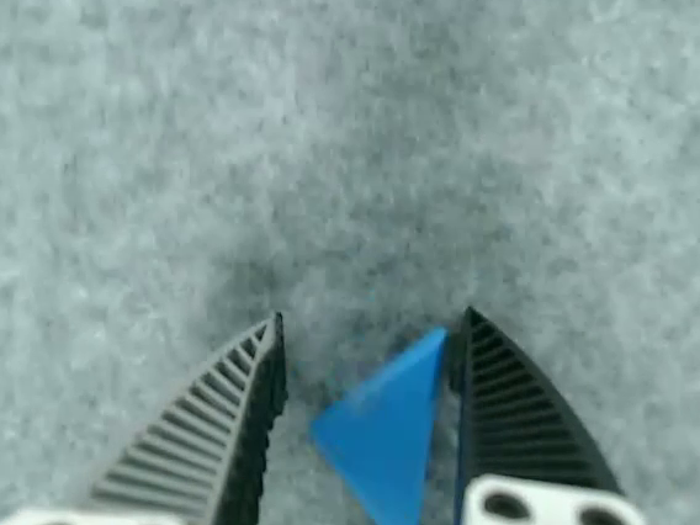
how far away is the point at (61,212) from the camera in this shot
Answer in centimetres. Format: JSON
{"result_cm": 12.6}
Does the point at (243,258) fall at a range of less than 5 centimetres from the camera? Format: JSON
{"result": false}
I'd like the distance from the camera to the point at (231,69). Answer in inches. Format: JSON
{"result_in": 5.1}
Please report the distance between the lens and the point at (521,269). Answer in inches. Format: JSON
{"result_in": 4.9}
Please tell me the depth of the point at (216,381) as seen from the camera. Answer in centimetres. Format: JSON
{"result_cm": 10.2}
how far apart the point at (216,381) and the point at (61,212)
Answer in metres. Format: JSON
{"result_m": 0.058}
